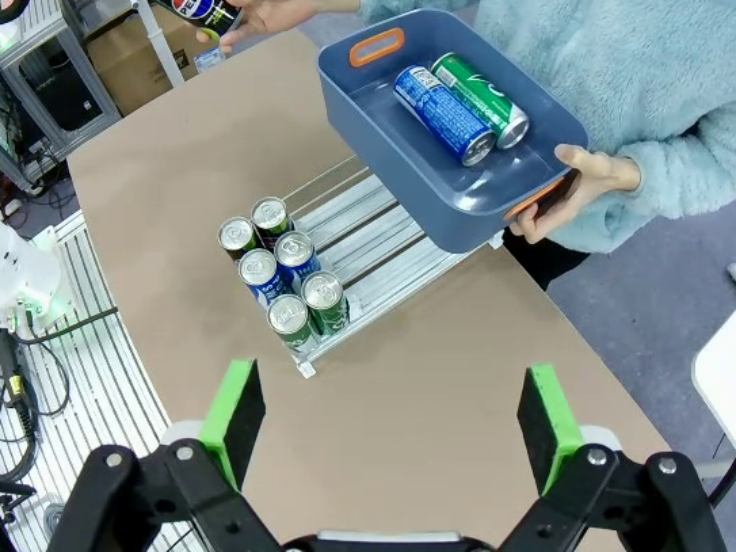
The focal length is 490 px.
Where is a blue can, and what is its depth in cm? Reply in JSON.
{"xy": [466, 137], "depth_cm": 51.1}
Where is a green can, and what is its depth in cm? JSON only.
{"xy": [494, 107], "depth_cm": 52.8}
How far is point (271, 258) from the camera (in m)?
0.62
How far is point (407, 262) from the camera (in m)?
0.77
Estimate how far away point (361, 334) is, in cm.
72.3
